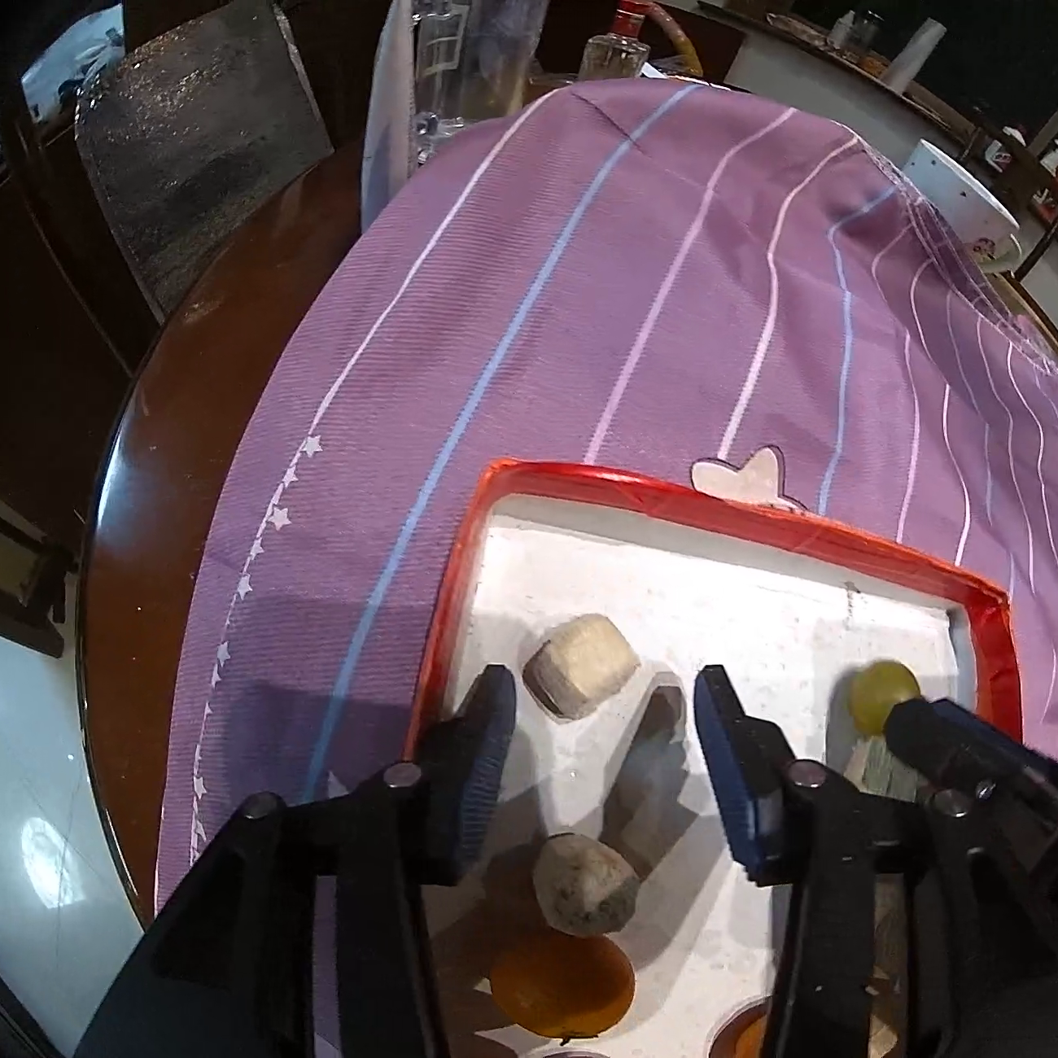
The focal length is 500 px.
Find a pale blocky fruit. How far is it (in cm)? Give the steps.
Pixel: (581, 666)
Opposite edges: (550, 630), (605, 700)
Size in pixels = √((605 - 550)² + (700 - 630)²) = 89 px
Real size ≈ 2.2 cm
Distance from the camera = focal length · real size / size in pixels = 500 · 2.2 / 89 = 12.4 cm
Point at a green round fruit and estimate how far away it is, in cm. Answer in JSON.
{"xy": [880, 692], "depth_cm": 13.5}
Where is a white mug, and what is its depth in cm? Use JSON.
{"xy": [962, 203], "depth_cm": 22.1}
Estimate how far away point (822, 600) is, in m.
0.160
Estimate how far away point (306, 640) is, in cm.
11.7
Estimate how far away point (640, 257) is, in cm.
16.1
